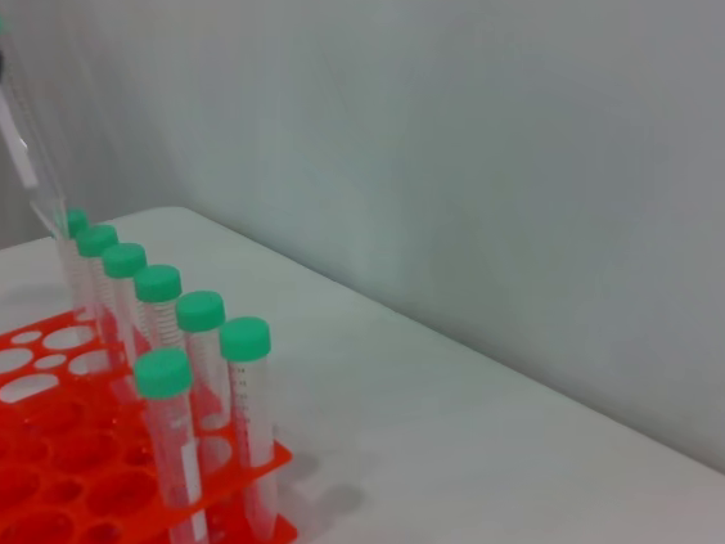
Camera distance of the rack at (45, 467)? [centimeters] Format: JSON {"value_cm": 38.5}
Camera distance of the point at (59, 28)? [centimeters] Format: JSON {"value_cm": 89.8}
Camera distance of the point at (454, 277)? [centimeters] Format: JSON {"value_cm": 54.8}
Camera distance of the point at (243, 408)? [centimeters] Format: JSON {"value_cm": 35.0}
